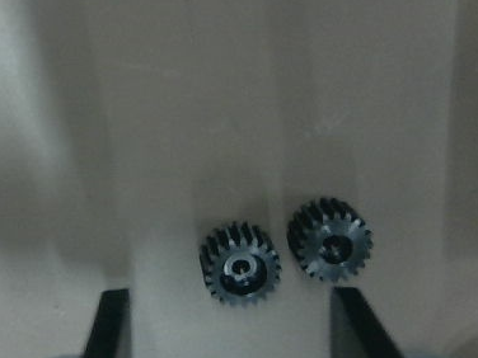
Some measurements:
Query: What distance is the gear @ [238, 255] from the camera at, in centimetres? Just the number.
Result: 16.3
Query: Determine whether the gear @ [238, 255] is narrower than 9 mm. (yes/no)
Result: no
